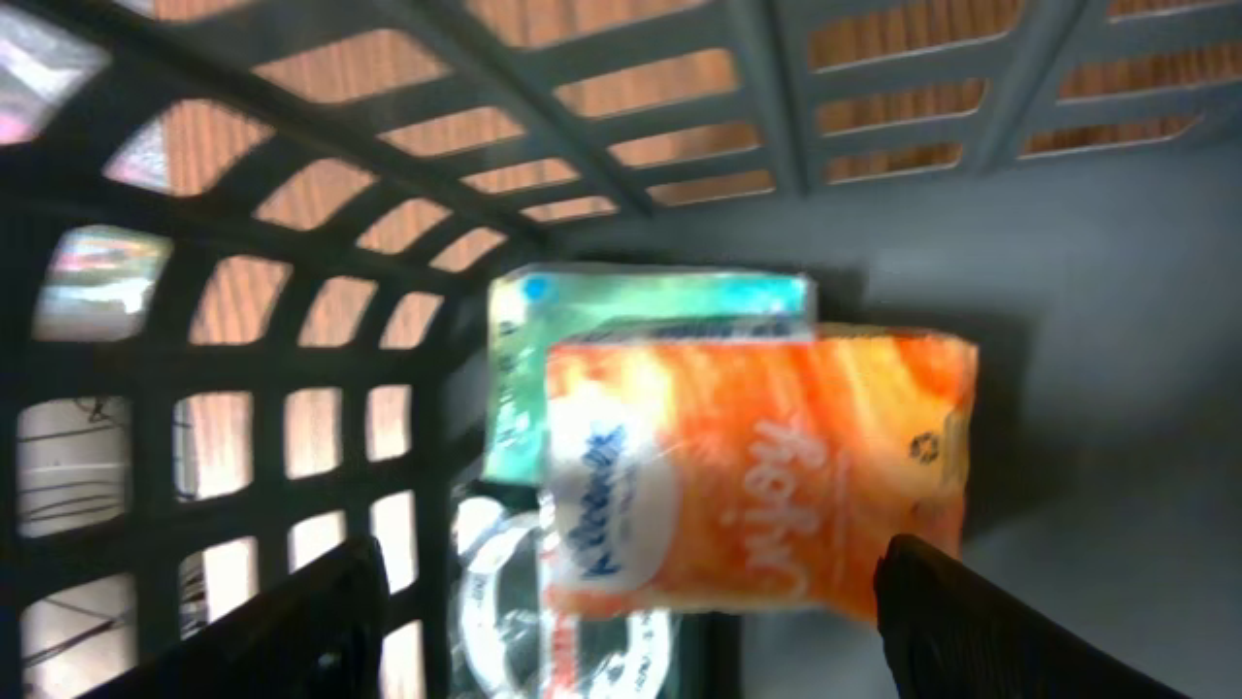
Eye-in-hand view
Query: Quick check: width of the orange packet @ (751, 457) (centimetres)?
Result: 4.6 centimetres.
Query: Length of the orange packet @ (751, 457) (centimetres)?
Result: 7.2 centimetres.
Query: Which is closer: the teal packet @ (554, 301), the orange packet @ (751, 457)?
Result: The orange packet.
